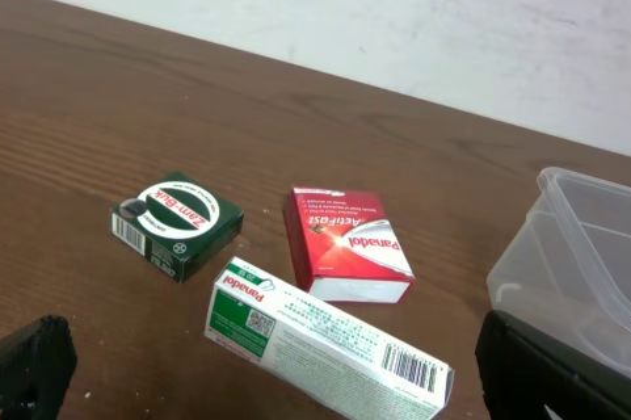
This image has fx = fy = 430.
### How wide is the red box at x=348, y=256 from the gripper's point of view?
Options: 0.145 meters | 0.077 meters
0.077 meters

### Which is at a greater distance from the camera, the green square box at x=176, y=222 or the long white-and-green box at x=365, y=374?
Options: the long white-and-green box | the green square box
the green square box

### Can you estimate how far the red box at x=348, y=256 is from the long white-and-green box at x=365, y=374?
Options: 0.132 meters | 0.092 meters
0.092 meters

### What depth would a depth sensor at the camera report for the red box at x=348, y=256?
Options: 1.233 meters | 0.589 meters | 0.281 meters | 2.582 meters
0.281 meters

### Exceeds 0.1 meters in width: the green square box at x=176, y=222?
Options: No | Yes
No

